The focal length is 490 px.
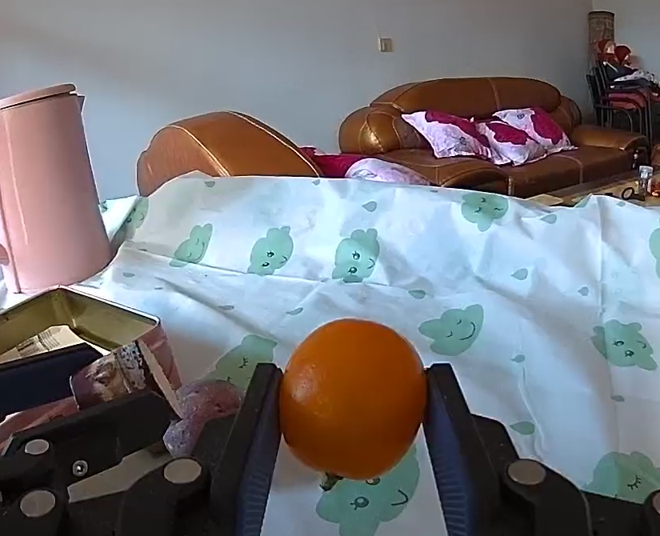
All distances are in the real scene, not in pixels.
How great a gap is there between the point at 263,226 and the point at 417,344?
23.7 cm

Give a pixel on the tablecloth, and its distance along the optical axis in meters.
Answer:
(623,420), 0.219 meters

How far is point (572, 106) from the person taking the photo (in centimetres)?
333.7

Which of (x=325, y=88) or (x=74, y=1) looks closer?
(x=74, y=1)

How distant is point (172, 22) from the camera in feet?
7.29

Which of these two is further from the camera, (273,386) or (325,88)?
(325,88)

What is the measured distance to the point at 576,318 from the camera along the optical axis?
12.88 inches

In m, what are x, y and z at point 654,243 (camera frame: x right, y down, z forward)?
(0.264, -0.018, 0.338)

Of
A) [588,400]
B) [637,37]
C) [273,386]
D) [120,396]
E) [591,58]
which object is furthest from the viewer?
[591,58]

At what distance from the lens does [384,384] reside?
0.10 meters

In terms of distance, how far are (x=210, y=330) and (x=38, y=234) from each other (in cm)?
25.7

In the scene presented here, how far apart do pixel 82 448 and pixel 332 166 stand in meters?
1.65

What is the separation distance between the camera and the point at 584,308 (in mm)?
343

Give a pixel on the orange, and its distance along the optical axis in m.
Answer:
[354,411], 0.102 m

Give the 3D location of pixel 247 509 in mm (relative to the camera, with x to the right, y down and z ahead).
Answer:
(-15, 42, 78)

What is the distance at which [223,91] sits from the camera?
247.0cm

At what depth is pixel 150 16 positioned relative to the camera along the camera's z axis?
7.073ft

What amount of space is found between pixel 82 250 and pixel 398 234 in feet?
1.12

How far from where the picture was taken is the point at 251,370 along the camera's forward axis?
0.31m
